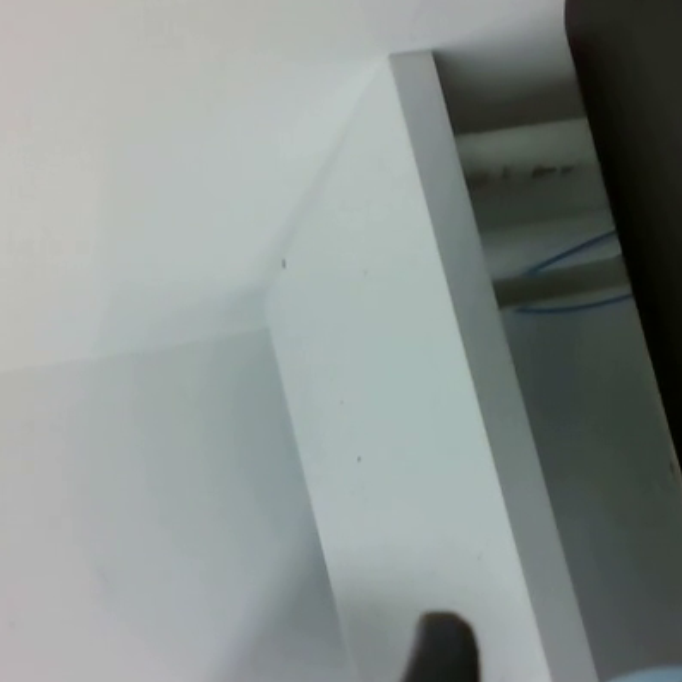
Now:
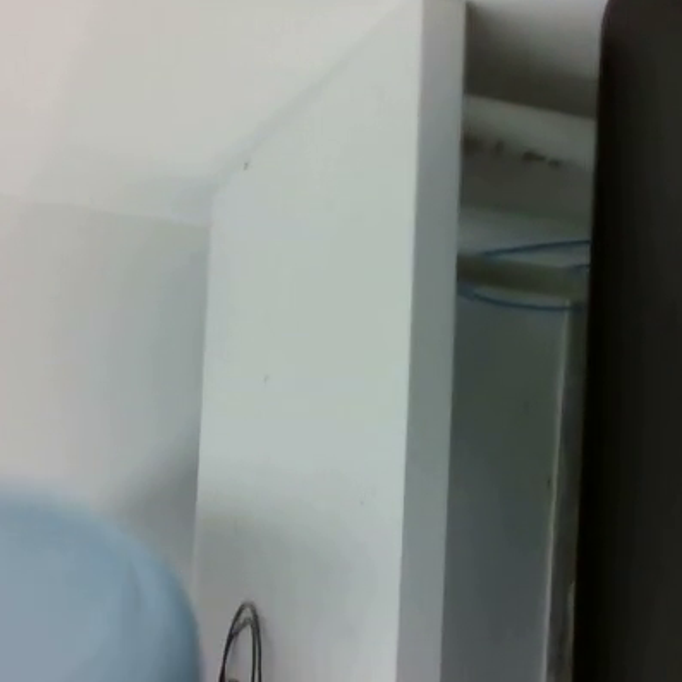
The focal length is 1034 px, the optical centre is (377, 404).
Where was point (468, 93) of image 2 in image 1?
[460, 134]
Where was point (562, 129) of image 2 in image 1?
[558, 137]
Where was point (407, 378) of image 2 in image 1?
[484, 421]
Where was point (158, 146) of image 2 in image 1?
[197, 274]
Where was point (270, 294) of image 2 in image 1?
[339, 377]
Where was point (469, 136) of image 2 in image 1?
[474, 172]
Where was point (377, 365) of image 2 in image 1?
[452, 416]
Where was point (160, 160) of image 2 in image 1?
[203, 286]
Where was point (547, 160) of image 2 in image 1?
[557, 169]
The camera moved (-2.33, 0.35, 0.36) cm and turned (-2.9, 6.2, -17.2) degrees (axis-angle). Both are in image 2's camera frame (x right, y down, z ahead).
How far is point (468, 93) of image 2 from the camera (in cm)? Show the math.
In image 1: (460, 134)
Lens distortion: small
Corrected for the turn = (460, 134) rotated by (2.9, -6.2, 17.2) degrees = (434, 101)
Disparity in x = 434 - 468 = -34 px
Pixels from centre = 434 - 377 = 57 px
Depth = (focal length * move right - pixels from centre * move ahead) / disparity = (1034 * (-2.33) - 57 * 0.36) / (-34) = (-2409.22 - 20.52) / (-34) = -2429.74 / (-34) = 71.5 cm
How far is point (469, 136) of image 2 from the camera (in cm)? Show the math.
In image 1: (474, 172)
Lens distortion: small
Corrected for the turn = (474, 172) rotated by (2.9, -6.2, 17.2) degrees = (436, 142)
Disparity in x = 436 - 469 = -33 px
Pixels from centre = 436 - 377 = 59 px
Depth = (focal length * move right - pixels from centre * move ahead) / disparity = (1034 * (-2.33) - 59 * 0.36) / (-33) = (-2409.22 - 21.24) / (-33) = -2430.46 / (-33) = 73.7 cm
